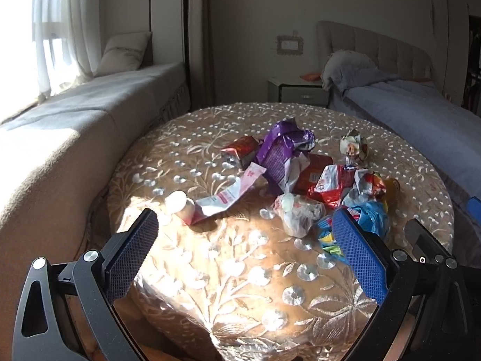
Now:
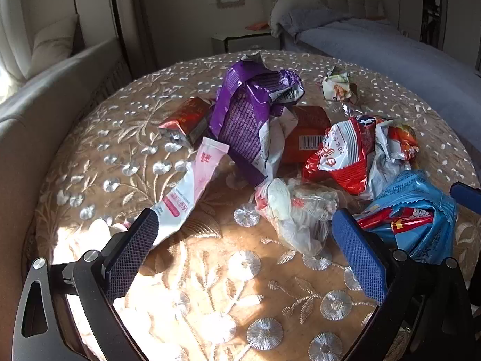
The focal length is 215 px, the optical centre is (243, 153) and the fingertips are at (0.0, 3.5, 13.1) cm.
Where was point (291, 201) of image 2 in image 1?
[293, 203]
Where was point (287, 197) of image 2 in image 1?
[292, 201]
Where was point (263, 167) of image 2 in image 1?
[284, 186]
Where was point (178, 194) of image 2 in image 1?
[228, 192]
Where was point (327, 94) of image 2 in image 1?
[342, 150]
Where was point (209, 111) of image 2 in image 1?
[258, 147]
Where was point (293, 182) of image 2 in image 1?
[299, 196]
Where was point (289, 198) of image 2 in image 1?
[293, 202]
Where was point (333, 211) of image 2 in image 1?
[316, 214]
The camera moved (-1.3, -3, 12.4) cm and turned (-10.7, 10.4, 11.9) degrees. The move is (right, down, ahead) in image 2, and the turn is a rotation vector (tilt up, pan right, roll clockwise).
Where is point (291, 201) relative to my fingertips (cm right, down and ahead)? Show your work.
Same point in image 1: (293, 203)
Lens distortion: small
Without the rotation = (293, 203) rotated by (10.7, -10.4, -11.9) degrees = (257, 155)
Disparity in y = 155 - 201 = -46 px
Pixels from centre = 155 - 153 = 2 px
Depth = (focal length × move down - pixels from centre × move ahead) / disparity = (215 × (-3) - 2 × 12.4) / (-46) = (-645 - 24.8) / (-46) = -669.8 / (-46) = 14.6 cm
Right of the camera = (x - centre x) × depth / focal length = (291 - 243) × 14.6 / 215 = 3.3 cm
Down from the camera = (y - centre y) × depth / focal length = (201 - 153) × 14.6 / 215 = 3.3 cm
From the fingertips = (right, down, depth) - fingertips = (3.3, 3.3, 14.6) - (0.0, 3.5, 13.1) = (3.3, -0.2, 1.5) cm
Between the fingers? maybe
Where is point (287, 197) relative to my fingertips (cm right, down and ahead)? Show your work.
Same point in image 1: (292, 201)
Lens distortion: small
Without the rotation = (292, 201) rotated by (10.7, -10.4, -11.9) degrees = (256, 153)
Disparity in y = 153 - 197 = -44 px
Pixels from centre = 153 - 153 = 0 px
Depth = (focal length × move down - pixels from centre × move ahead) / disparity = (215 × (-3) - 0 × 12.4) / (-44) = (-645 - 0) / (-44) = -645 / (-44) = 14.7 cm
Right of the camera = (x - centre x) × depth / focal length = (287 - 243) × 14.7 / 215 = 3.0 cm
Down from the camera = (y - centre y) × depth / focal length = (197 - 153) × 14.7 / 215 = 3.0 cm
From the fingertips = (right, down, depth) - fingertips = (3.0, 3.0, 14.7) - (0.0, 3.5, 13.1) = (3.0, -0.5, 1.6) cm
Between the fingers? no
